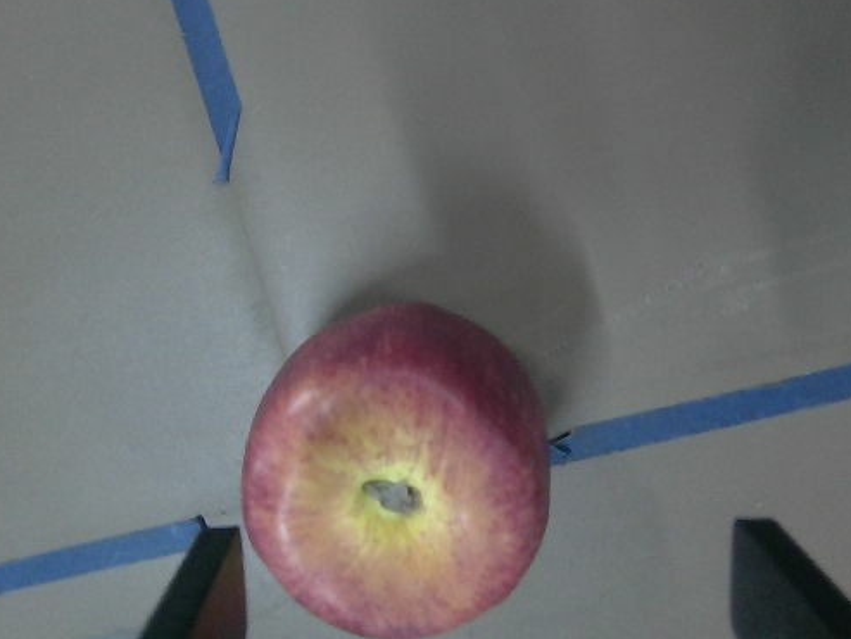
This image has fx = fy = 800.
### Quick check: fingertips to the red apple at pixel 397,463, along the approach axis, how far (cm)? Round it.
Still 1 cm.

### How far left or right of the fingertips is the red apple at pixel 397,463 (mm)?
Estimate: 17 mm left.

